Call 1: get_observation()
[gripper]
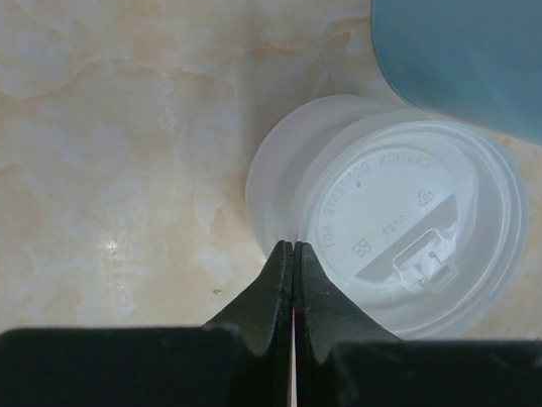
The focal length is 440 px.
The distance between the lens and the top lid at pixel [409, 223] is 17 centimeters.
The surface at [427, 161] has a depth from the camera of 16 centimeters.
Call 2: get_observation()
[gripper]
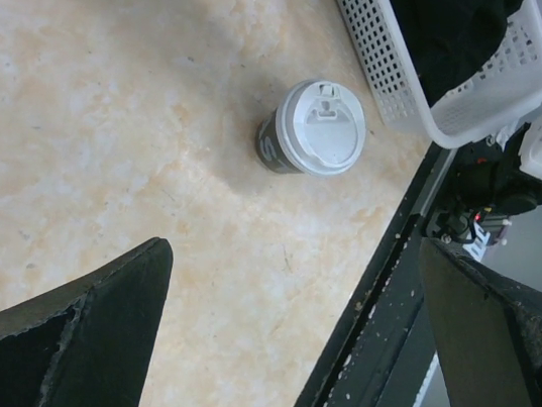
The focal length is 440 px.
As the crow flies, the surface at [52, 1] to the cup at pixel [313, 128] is 26 centimeters.
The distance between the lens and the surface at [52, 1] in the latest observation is 39 centimeters.
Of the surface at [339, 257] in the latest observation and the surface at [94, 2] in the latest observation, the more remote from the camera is the surface at [339, 257] in the latest observation.
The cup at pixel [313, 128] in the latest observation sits 38 centimeters from the camera.
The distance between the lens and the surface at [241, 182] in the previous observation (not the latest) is 21 centimeters.
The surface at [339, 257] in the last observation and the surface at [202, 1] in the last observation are 32 centimeters apart.
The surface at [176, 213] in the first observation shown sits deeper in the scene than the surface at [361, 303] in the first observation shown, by 3 centimeters.
